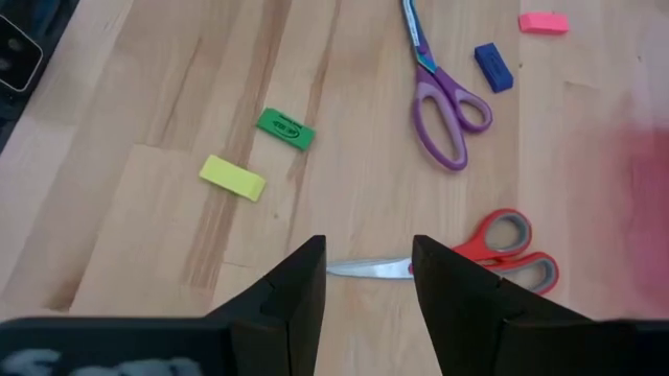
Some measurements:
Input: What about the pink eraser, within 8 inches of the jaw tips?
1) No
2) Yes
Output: 1
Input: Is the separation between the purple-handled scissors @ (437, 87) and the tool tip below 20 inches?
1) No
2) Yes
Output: 2
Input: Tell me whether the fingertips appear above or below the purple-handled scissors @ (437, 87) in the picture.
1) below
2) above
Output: 1
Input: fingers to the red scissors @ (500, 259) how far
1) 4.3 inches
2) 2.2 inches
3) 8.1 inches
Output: 3
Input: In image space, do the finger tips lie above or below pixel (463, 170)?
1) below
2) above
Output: 1
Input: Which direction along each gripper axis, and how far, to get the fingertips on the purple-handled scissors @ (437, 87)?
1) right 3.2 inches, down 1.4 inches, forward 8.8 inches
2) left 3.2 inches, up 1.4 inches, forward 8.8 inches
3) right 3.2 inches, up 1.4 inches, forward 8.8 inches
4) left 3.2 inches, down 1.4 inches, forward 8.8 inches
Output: 3
